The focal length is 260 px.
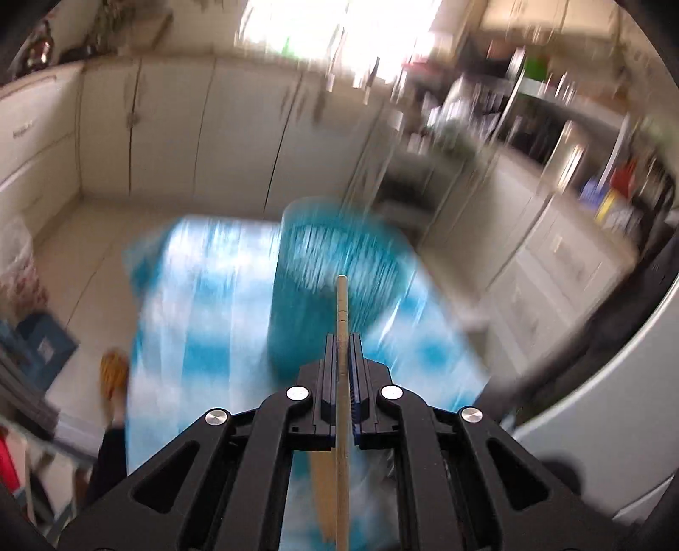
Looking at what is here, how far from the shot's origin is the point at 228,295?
1.099 ft

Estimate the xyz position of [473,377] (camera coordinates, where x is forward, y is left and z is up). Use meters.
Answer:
(0.362, -0.220, -0.165)

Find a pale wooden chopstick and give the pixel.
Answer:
(342, 305)

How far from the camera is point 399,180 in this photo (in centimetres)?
115.7

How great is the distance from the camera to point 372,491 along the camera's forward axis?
0.199m

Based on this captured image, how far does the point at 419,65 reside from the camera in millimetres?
997

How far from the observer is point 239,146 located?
98.2 centimetres

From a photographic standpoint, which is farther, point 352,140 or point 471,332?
point 352,140

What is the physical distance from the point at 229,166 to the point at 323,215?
3.235ft

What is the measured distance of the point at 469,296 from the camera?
888 millimetres

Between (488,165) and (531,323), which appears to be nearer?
(531,323)

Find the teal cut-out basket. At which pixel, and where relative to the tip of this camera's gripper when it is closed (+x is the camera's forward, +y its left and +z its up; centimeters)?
[310, 297], offset (7.4, 2.1, 1.8)

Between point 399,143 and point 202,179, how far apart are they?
0.878 meters

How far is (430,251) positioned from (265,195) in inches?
32.34

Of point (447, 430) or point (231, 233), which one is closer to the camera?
point (447, 430)

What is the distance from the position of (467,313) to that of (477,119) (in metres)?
0.802

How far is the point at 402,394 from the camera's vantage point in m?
0.074

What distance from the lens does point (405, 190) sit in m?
1.132

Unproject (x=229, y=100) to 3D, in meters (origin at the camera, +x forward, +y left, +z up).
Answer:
(0.826, 0.442, 0.718)
